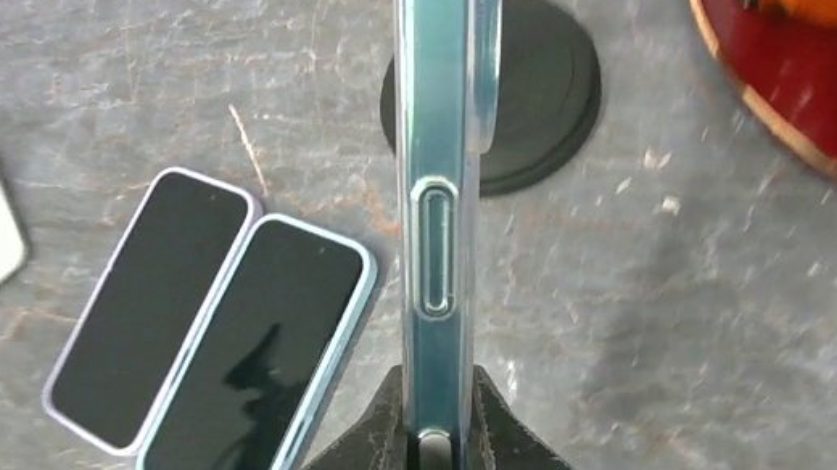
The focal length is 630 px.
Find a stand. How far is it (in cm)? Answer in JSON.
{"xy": [551, 79], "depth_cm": 29.8}
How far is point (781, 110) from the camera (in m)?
0.276
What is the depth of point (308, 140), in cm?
34.8
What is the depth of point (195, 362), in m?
0.316
